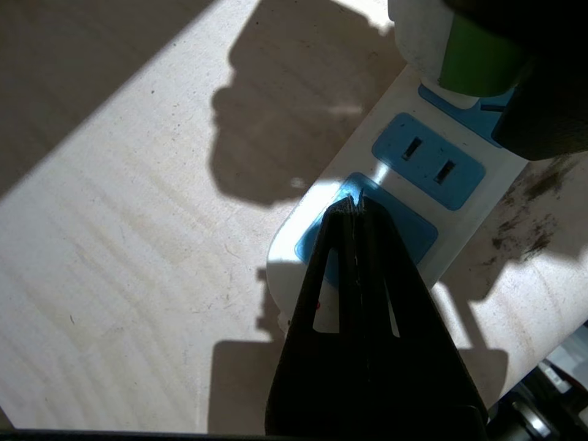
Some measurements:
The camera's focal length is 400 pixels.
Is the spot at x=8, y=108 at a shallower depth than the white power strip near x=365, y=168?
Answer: no
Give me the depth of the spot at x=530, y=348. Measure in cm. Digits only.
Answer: 14
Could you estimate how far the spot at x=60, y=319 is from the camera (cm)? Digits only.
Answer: 18
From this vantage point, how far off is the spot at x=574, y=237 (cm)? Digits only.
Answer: 14
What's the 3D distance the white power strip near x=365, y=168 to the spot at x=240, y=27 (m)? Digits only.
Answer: 0.09
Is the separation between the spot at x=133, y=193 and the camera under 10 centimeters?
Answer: no
